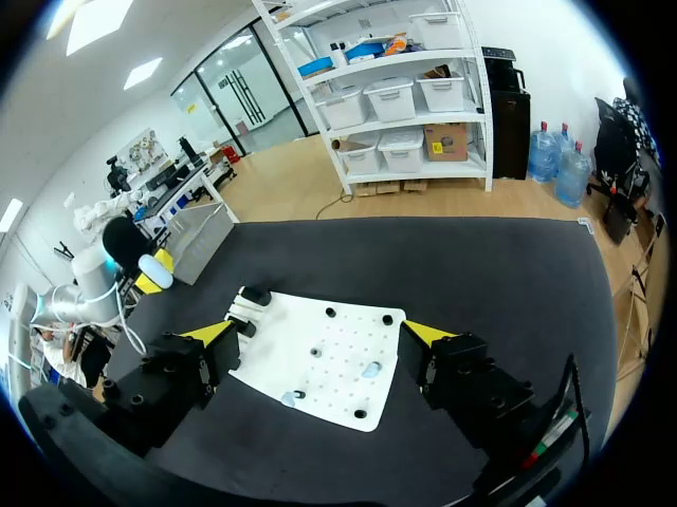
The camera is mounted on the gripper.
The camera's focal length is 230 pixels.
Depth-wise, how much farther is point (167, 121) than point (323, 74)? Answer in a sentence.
Depth-wise, point (167, 121) exceeds point (323, 74) by 208.8 cm.
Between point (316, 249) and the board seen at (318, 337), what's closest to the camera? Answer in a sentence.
Between point (316, 249) and the board seen at (318, 337), the lens is nearest to the board seen at (318, 337).
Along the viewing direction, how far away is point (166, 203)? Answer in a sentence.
The distance from the camera to point (166, 203) is 139.1 cm.
